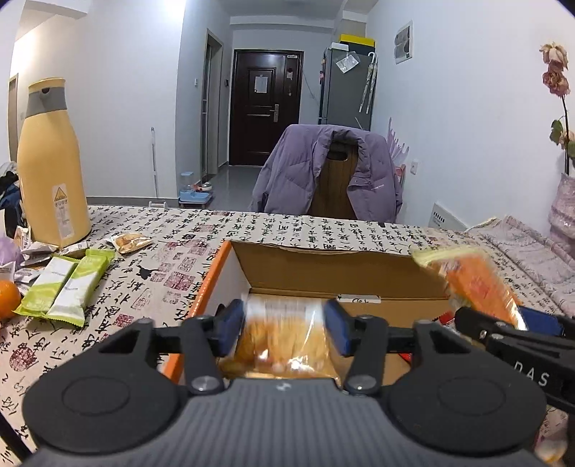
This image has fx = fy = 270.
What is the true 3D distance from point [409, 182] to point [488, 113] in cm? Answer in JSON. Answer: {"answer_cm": 92}
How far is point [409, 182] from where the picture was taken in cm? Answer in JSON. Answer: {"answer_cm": 176}
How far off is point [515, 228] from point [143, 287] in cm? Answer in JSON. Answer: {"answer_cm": 93}
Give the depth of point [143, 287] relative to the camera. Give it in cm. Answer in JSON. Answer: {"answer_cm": 31}
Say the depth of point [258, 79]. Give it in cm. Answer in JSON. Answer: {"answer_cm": 398}
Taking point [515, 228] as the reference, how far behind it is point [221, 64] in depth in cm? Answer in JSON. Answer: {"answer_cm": 273}
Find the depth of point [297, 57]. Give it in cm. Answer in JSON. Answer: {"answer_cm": 380}
